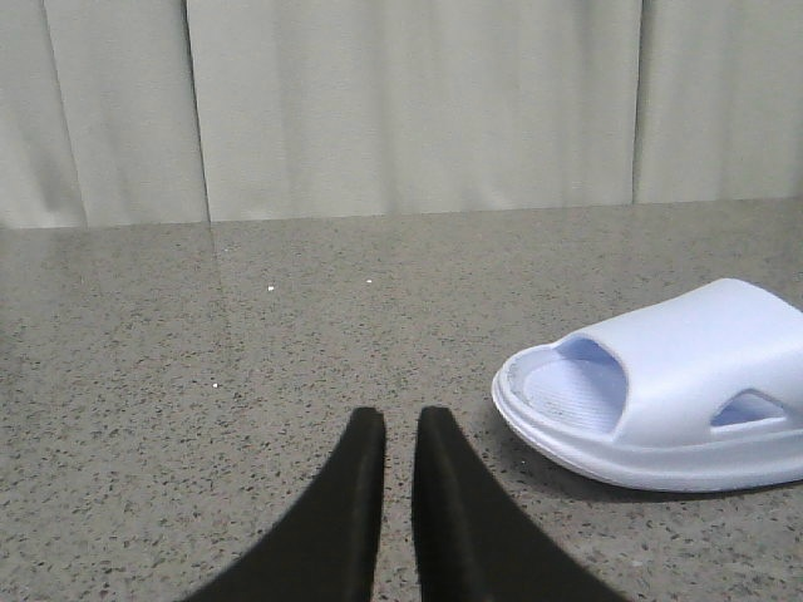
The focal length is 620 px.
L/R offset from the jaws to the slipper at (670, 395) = Right 0.10 m.
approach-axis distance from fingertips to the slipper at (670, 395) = 0.10 m.
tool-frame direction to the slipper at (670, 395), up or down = Down.
